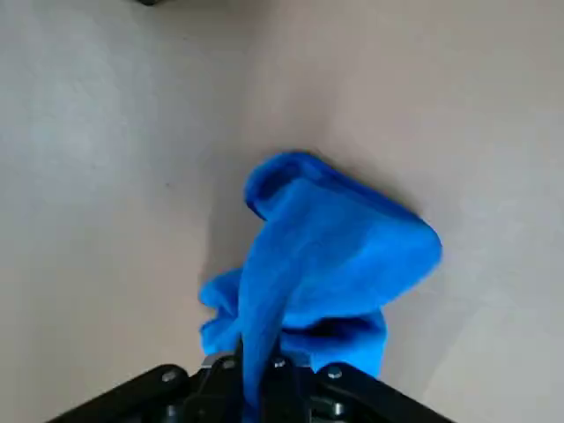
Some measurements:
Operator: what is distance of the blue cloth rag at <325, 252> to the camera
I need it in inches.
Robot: 6.2
